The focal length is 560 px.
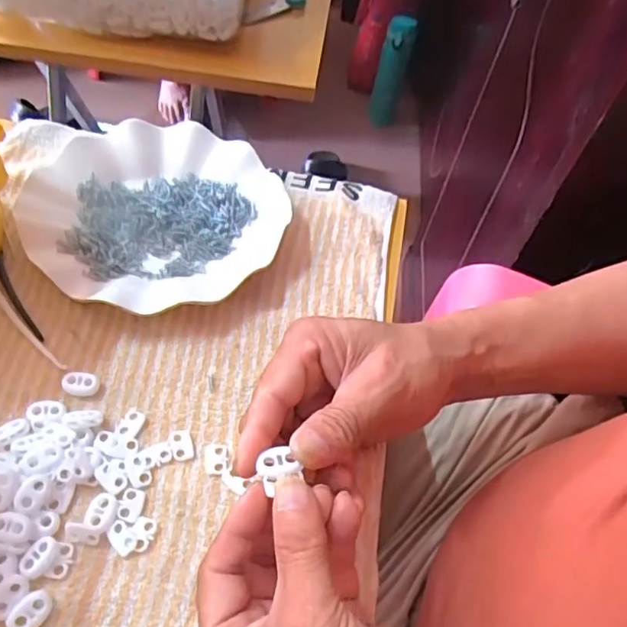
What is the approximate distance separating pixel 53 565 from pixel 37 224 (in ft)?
0.76

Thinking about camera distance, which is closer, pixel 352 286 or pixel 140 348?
pixel 140 348

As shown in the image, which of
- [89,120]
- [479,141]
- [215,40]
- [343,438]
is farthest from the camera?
[479,141]

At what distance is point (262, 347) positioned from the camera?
14.65 inches

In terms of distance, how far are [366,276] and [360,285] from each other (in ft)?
0.04

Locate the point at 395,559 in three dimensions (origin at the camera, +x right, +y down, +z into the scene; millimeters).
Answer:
(57, 171, 381)

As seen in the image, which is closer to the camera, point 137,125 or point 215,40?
point 137,125

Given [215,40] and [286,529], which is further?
[215,40]

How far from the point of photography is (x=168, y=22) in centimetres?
56.2

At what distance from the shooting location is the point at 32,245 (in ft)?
1.21

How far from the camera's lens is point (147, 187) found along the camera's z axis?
442mm

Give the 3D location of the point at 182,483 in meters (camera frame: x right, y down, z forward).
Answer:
(-0.074, 0.096, 0.304)

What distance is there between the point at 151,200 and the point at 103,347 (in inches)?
4.95

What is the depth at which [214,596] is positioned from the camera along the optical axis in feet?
0.74

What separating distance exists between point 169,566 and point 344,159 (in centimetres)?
126.3

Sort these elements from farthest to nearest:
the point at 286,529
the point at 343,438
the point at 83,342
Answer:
the point at 83,342 → the point at 343,438 → the point at 286,529

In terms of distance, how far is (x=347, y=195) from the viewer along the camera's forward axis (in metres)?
0.47

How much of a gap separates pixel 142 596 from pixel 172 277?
0.690ft

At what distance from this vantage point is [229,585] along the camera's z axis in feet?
0.75

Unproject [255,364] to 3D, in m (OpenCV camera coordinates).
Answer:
(-0.039, 0.034, 0.364)

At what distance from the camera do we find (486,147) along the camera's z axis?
4.149 feet

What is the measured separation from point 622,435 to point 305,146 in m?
1.22

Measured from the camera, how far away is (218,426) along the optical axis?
1.087ft
